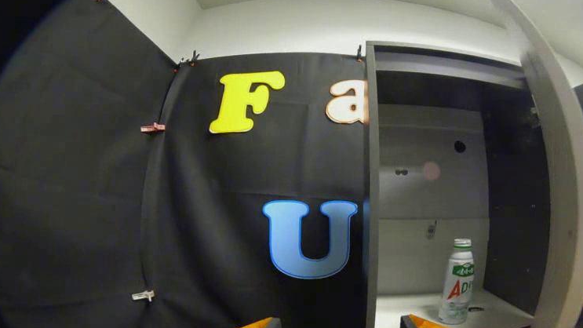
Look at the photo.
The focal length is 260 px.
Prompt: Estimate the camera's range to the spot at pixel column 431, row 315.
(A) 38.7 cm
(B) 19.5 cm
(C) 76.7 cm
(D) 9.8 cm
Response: A

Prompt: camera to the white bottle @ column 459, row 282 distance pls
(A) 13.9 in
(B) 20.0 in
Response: A

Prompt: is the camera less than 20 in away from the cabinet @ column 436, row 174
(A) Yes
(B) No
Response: B

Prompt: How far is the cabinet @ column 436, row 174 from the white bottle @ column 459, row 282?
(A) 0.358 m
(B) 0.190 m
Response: A

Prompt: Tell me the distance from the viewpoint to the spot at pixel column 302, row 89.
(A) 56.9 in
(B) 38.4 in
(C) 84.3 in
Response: B

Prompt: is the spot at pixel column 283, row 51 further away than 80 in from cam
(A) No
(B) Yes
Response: A

